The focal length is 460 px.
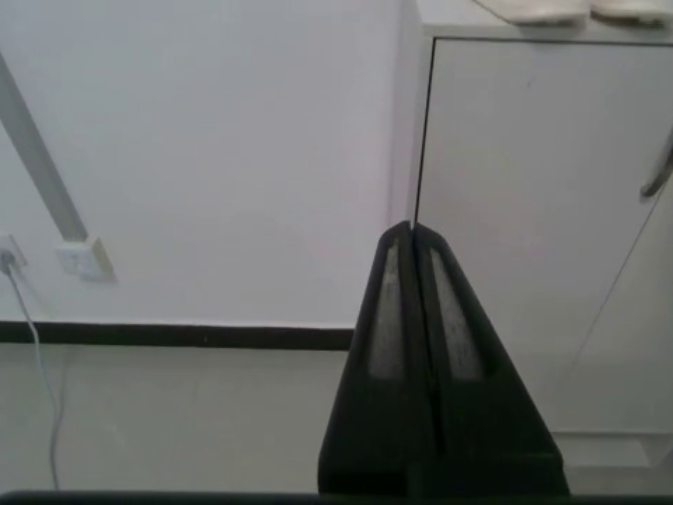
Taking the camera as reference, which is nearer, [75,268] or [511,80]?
[511,80]

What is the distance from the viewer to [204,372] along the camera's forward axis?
0.849 meters

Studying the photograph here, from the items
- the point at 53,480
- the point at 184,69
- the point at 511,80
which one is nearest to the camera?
the point at 511,80

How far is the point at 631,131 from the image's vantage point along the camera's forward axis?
1.113ft

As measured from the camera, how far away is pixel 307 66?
1.834ft

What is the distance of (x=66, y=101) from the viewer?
600 mm

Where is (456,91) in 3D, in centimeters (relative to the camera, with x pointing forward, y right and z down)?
(32.3, 8.6, -11.6)

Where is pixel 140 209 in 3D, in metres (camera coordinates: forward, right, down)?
(0.698, -0.290, -0.063)

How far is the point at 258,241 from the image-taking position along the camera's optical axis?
727mm

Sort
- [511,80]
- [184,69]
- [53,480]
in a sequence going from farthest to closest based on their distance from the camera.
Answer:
[53,480]
[184,69]
[511,80]

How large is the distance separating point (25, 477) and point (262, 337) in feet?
1.360

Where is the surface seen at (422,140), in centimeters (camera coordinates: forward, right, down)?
(35.1, 6.7, -8.6)

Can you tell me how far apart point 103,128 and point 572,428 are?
78.2cm

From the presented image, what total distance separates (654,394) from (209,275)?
2.256 feet

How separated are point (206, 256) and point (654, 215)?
0.616m

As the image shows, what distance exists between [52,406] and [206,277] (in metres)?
0.353

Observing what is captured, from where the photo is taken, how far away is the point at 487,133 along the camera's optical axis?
34.3 cm

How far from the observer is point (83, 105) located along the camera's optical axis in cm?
60.3

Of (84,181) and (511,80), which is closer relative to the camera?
(511,80)

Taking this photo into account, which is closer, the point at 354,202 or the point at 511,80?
the point at 511,80

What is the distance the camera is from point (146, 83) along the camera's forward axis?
0.581 meters

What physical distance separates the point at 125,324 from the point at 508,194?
73.3cm

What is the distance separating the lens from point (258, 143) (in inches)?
24.59
